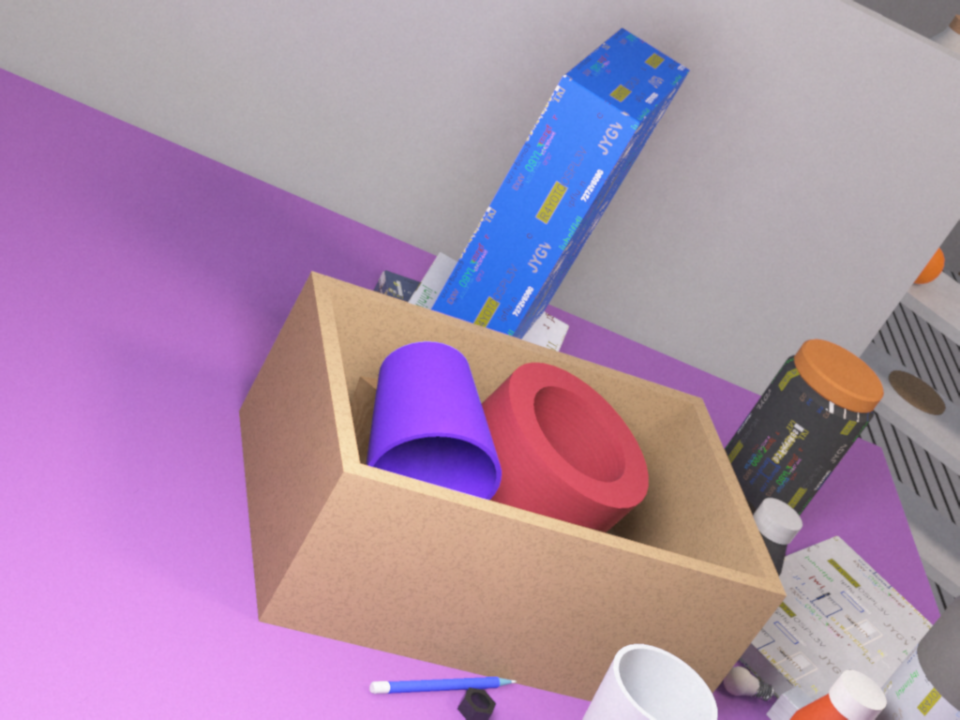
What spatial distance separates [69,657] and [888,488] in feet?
2.771

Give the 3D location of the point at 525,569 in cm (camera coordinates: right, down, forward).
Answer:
(2.7, 12.3, 106.1)

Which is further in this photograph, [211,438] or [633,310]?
[633,310]

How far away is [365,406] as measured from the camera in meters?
1.165

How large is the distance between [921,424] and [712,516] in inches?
51.57

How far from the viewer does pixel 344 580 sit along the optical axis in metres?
1.042

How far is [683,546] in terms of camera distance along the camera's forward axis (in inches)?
47.75

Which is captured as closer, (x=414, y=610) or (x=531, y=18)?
(x=414, y=610)

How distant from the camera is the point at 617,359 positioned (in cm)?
152.8

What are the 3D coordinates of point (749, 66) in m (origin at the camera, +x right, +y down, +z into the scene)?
(0.240, -0.261, 1.607)

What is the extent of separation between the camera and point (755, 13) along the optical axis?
1.581 metres

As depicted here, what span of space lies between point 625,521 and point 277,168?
21.52 inches

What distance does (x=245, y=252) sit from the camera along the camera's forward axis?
1.378 meters

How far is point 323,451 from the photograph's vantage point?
40.64 inches

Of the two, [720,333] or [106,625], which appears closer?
[106,625]

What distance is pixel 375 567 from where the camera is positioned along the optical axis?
104.0 centimetres

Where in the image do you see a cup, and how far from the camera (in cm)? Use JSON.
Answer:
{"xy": [429, 407], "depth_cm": 105.1}

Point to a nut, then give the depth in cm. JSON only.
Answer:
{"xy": [476, 704], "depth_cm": 108.2}

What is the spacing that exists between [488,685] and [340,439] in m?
0.191
